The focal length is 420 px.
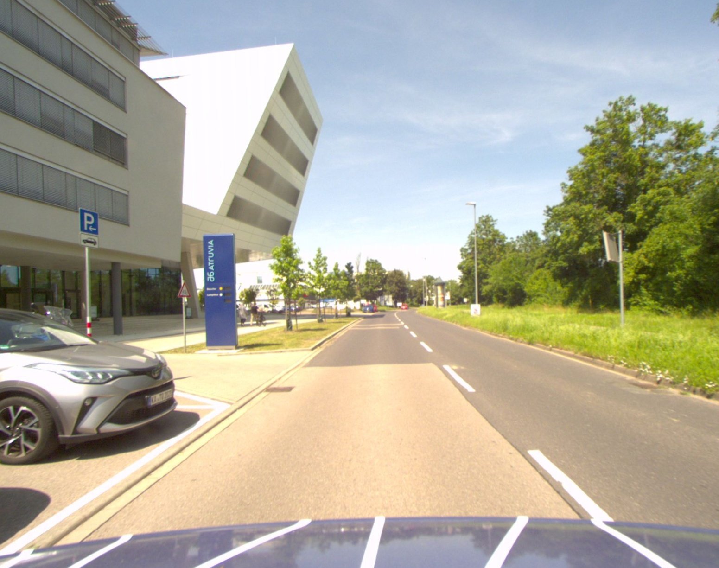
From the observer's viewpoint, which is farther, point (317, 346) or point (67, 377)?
point (317, 346)

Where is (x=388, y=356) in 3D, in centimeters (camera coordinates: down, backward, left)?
(219, -1242, -90)

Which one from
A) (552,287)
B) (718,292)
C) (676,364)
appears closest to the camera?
(676,364)

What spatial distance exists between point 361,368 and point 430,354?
2.74 metres

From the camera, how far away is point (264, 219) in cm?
4603

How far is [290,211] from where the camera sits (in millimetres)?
51411

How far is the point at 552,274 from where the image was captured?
50923mm

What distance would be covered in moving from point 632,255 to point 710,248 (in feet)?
21.0

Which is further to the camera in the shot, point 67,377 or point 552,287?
point 552,287

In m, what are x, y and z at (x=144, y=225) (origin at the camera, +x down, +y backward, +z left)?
(-3.43, -26.39, 12.89)

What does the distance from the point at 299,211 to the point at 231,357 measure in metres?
42.1

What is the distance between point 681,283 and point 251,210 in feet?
119

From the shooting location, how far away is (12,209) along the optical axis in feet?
59.8

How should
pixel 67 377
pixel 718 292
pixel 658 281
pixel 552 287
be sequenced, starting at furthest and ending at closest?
pixel 552 287 → pixel 658 281 → pixel 718 292 → pixel 67 377

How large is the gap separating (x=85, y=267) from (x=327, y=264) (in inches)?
609

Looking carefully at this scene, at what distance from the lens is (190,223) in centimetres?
3623

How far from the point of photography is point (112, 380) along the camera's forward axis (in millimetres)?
4654

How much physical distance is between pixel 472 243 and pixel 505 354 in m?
67.5

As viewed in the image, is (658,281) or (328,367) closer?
(328,367)

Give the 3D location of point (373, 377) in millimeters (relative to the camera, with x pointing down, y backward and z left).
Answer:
(2090, -9262, -337)

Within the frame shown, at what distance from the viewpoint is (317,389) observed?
333 inches

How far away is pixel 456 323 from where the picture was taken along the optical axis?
2864 centimetres

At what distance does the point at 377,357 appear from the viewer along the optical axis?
506 inches
